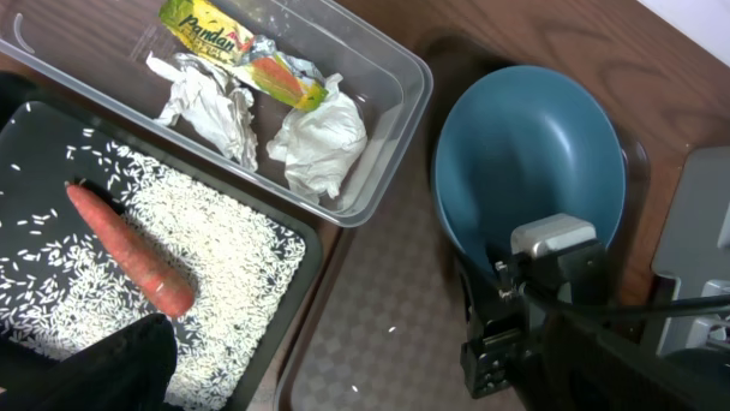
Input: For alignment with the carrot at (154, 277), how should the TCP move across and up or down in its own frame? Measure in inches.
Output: 6.0 inches left, then 4.4 inches down.
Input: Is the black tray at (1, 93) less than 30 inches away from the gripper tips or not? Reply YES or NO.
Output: YES.
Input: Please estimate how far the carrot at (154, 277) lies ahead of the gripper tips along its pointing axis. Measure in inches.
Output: About 6.4 inches.
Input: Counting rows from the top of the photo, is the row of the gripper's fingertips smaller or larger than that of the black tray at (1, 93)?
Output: Larger.
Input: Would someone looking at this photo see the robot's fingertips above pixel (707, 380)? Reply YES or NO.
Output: YES.
